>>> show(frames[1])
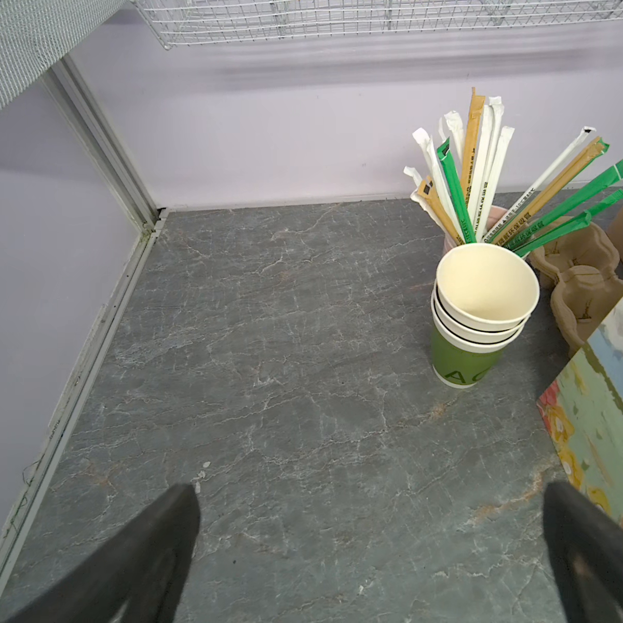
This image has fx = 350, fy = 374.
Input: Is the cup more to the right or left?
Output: right
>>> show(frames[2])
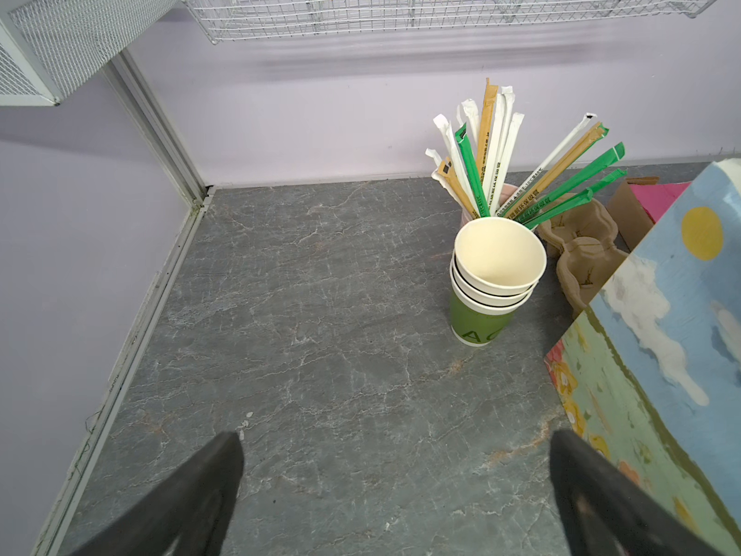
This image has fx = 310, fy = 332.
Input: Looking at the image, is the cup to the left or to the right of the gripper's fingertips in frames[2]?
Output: right
